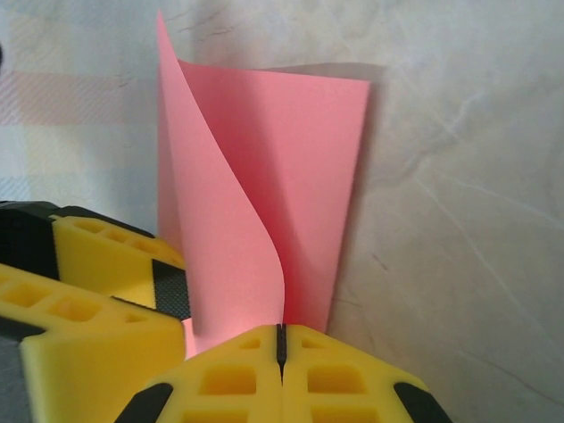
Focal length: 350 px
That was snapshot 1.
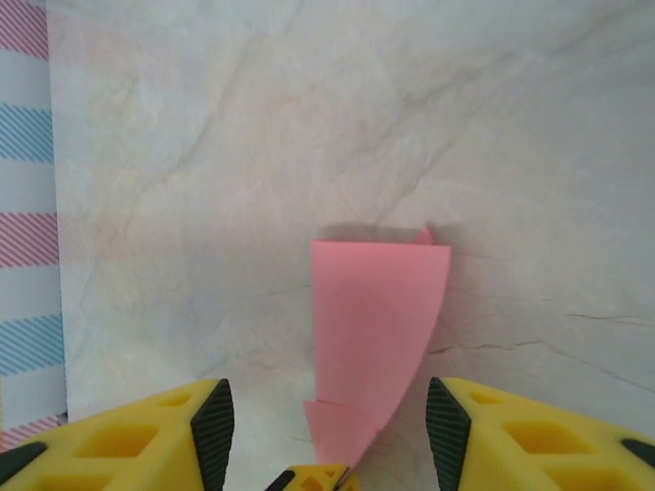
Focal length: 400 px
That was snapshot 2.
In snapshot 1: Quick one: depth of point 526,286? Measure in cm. About 6.3 centimetres.
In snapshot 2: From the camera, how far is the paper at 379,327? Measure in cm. The paper at 379,327 sits about 22.1 centimetres away.
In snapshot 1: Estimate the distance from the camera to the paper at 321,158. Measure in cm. Around 8.7 centimetres.
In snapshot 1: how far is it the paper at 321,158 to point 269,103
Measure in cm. 2.2 centimetres
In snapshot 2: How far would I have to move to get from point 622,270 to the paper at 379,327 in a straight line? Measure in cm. Estimated: 11.5 centimetres.
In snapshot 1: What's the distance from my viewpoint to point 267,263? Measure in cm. It's roughly 10.1 centimetres from the lens.
